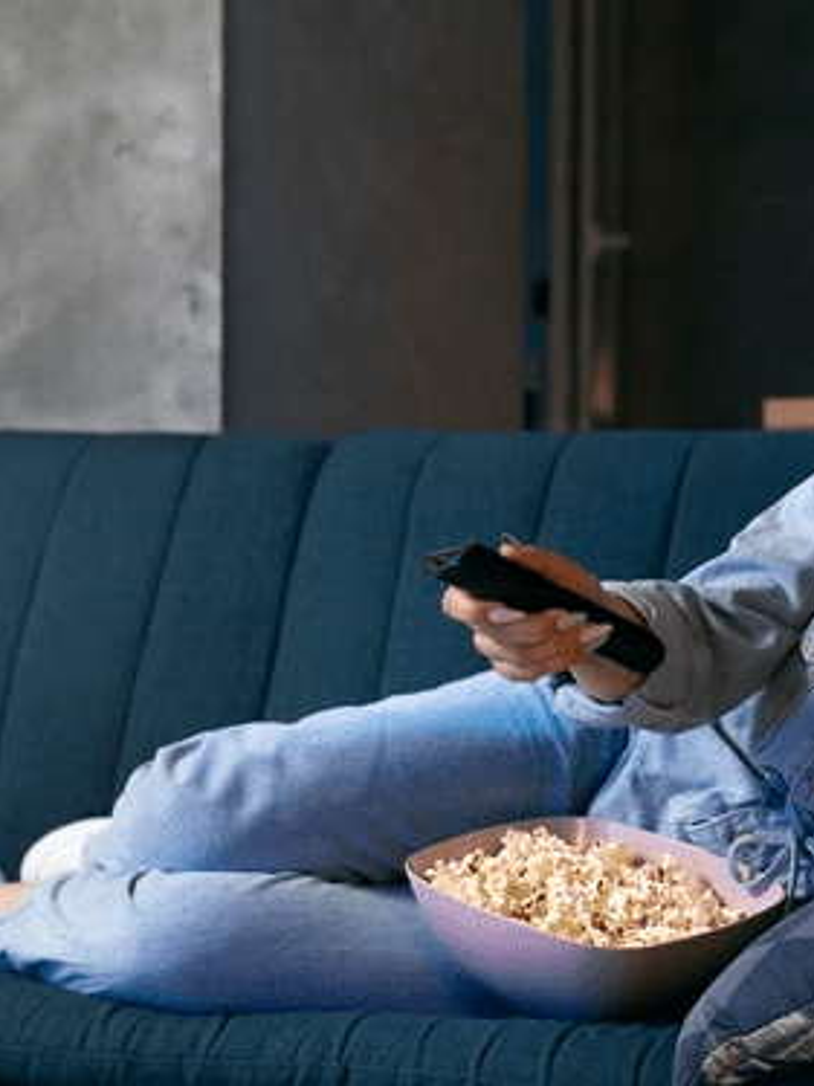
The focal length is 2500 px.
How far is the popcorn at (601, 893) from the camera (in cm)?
194.5
